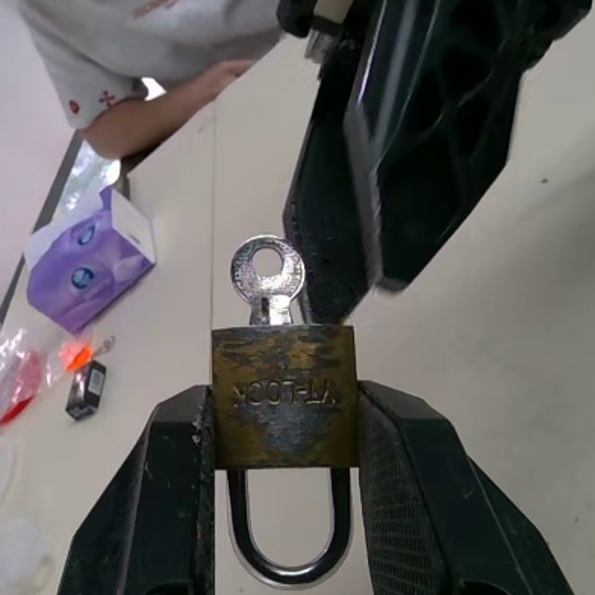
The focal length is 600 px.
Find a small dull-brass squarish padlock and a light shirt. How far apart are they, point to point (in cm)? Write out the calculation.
Small dull-brass squarish padlock: pixel (285, 380), depth ≈ 9.8 cm
Light shirt: pixel (100, 40), depth ≈ 81.0 cm
Gap across the image ≈ 47.7 cm
Depth gap = 81.0 − 9.8 = 71.2 cm
Distance = √(gap across the image² + depth gap²) = √(47.7² + 71.2²) = 85.7 cm
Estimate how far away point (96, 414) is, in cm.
46.7
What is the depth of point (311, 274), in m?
0.122
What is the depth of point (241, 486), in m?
0.101
